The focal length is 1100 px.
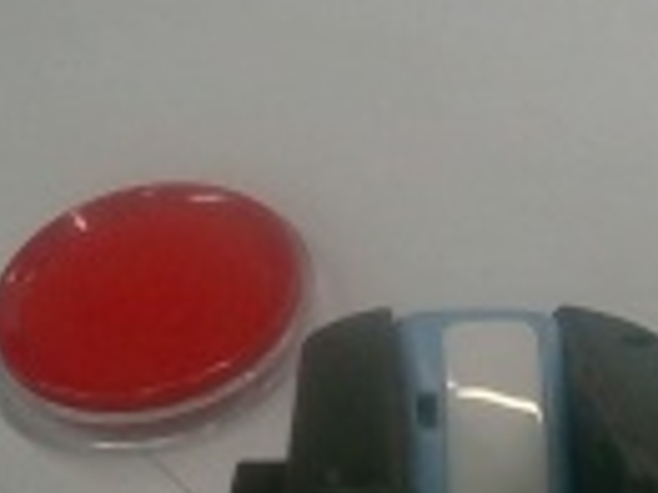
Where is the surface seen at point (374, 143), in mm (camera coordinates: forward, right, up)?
(324, 14, 30)

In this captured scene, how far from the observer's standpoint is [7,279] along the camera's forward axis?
0.896 ft

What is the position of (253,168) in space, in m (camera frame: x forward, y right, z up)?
(0.321, -0.021, 0.022)

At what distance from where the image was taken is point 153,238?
0.282 metres

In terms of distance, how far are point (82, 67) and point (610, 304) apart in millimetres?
198

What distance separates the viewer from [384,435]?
81mm

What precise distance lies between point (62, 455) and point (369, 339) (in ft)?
0.557

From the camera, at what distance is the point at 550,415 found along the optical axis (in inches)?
3.58

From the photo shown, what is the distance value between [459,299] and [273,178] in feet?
0.241

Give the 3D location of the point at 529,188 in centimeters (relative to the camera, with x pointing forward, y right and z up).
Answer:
(30.1, 5.6, 1.5)

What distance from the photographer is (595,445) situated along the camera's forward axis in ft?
0.270

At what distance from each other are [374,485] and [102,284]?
8.13 inches

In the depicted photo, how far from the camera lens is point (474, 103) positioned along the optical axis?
1.093ft

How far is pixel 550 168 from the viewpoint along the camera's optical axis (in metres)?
0.306

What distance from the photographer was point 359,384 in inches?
3.49

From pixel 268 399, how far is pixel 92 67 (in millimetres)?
163

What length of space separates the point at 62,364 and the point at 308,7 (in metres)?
0.179

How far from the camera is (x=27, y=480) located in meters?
0.245
